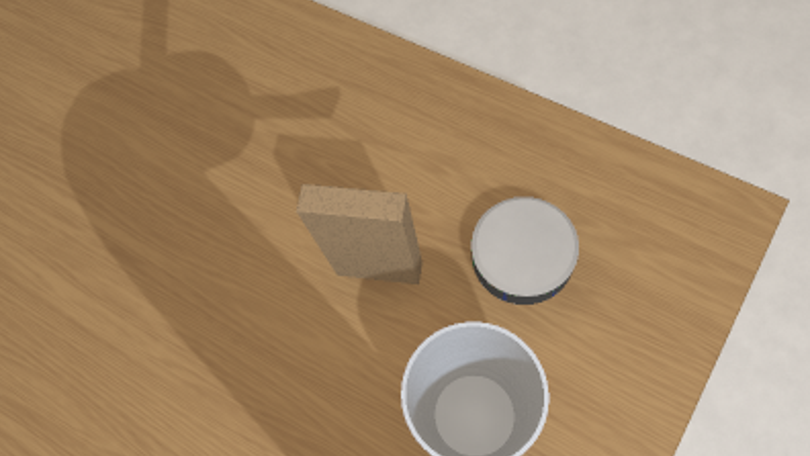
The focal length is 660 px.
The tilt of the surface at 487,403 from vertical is 90°.
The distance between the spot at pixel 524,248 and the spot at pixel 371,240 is 0.132 m.
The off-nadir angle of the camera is 23°.
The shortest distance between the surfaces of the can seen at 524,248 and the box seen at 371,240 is 0.042 m.
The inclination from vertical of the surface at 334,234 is 0°.
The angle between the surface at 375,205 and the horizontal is 0°.
